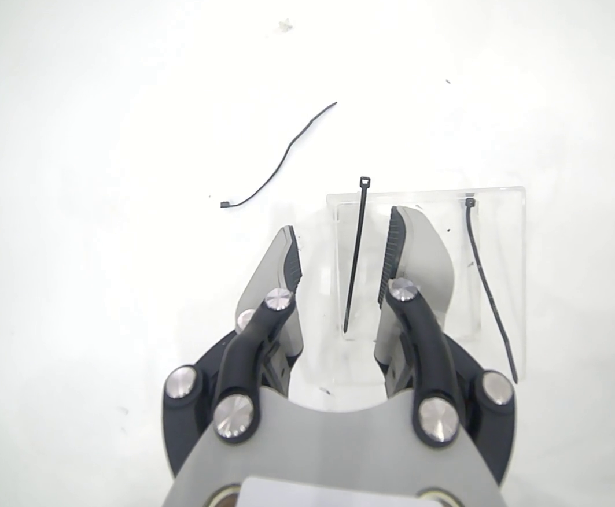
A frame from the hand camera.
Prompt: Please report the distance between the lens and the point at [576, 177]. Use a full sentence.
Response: The point at [576, 177] appears at a camera distance of 0.144 m.

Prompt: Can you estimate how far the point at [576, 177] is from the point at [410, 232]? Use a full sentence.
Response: The point at [576, 177] lies at a distance from the point at [410, 232] of about 0.135 m.

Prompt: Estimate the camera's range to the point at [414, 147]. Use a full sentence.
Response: Relative to the camera, the point at [414, 147] sits at a depth of 0.157 m.

